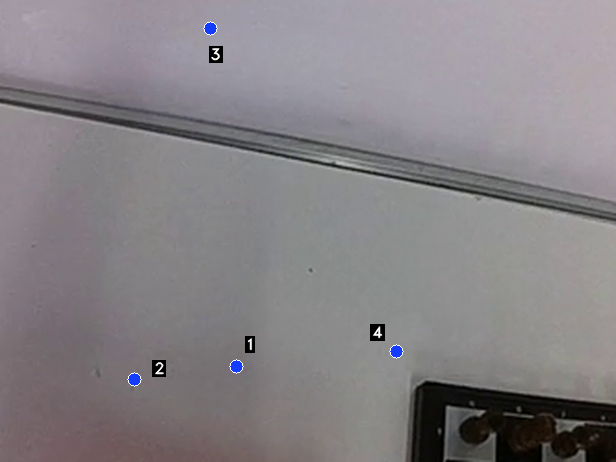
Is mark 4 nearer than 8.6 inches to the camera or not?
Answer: no
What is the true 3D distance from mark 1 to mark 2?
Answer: 2.4 inches
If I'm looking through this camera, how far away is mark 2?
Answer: 13.7 inches
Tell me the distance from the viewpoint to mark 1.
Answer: 14.3 inches
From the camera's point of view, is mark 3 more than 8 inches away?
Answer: yes
